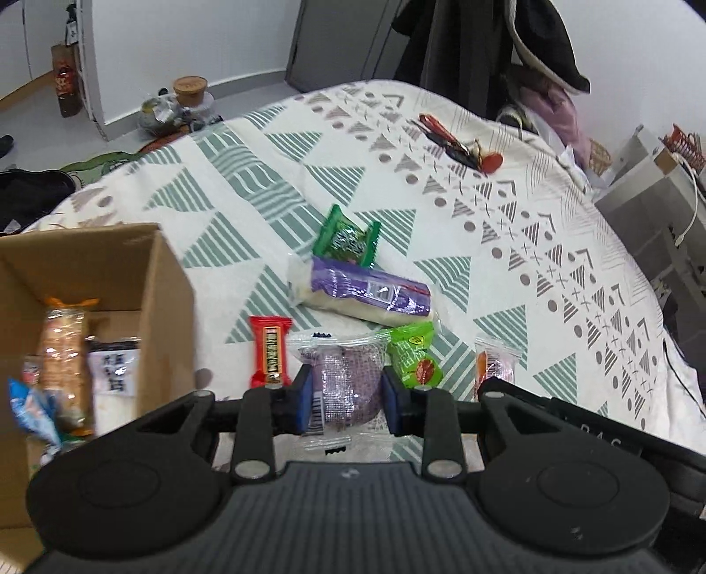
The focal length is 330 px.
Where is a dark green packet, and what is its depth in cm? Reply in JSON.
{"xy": [349, 239], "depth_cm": 28.4}
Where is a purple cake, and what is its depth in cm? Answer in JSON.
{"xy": [344, 380], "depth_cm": 13.7}
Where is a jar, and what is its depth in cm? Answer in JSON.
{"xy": [191, 91], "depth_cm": 92.0}
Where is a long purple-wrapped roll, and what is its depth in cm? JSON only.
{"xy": [362, 294], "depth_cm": 25.5}
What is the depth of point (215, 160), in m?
0.33
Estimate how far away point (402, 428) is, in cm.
10.0
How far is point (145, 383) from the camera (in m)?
0.12
